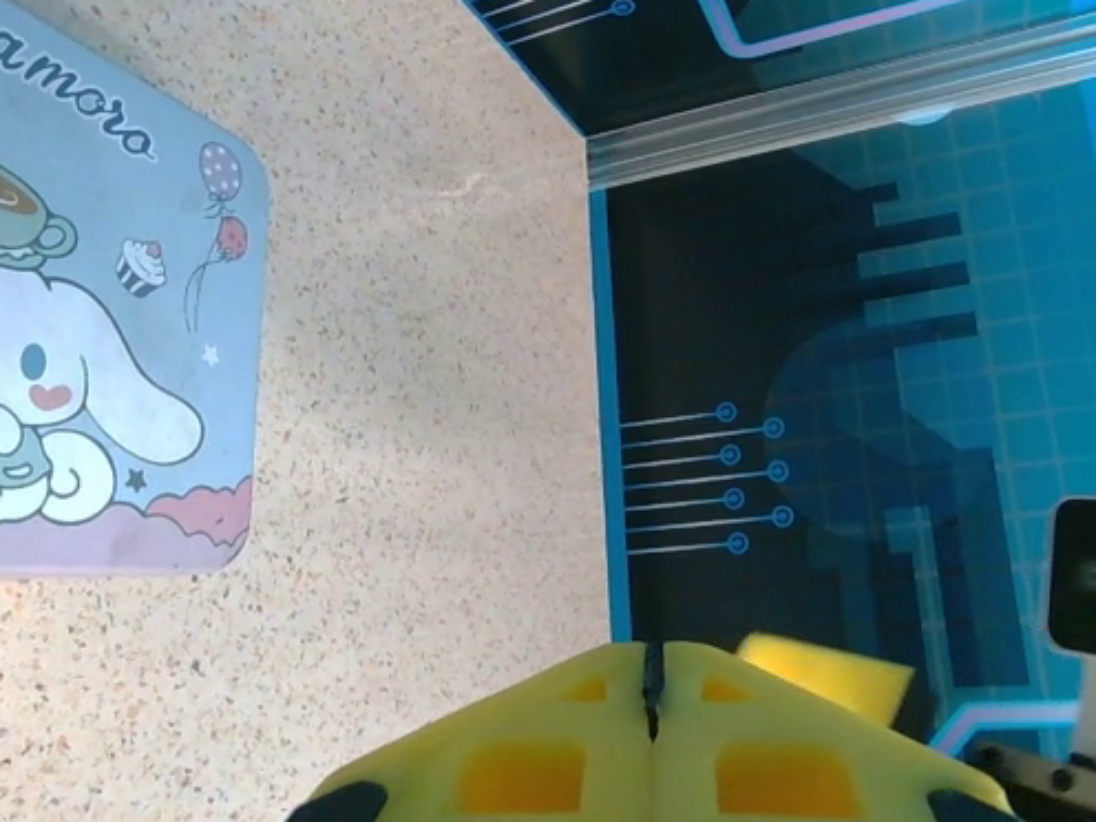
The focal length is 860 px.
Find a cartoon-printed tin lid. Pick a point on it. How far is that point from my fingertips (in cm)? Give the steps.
Where the fingertips would meet: at (654, 692), depth ~ 9.3 cm
Cartoon-printed tin lid: at (100, 213), depth ~ 21.0 cm
Ahead = object depth - fingertip depth = 21.0 - 9.3 = 11.7 cm
Right of the fingertips ~ -13.5 cm
Down from the fingertips ~ -7.4 cm
Straight-line distance = sqrt(ahead**2 + right**2 + down**2) = sqrt(11.7**2 + (-13.5)**2 + (-7.4)**2) = 19.3 cm
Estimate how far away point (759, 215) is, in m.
0.767
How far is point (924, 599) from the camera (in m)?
0.648
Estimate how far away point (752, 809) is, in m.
0.071
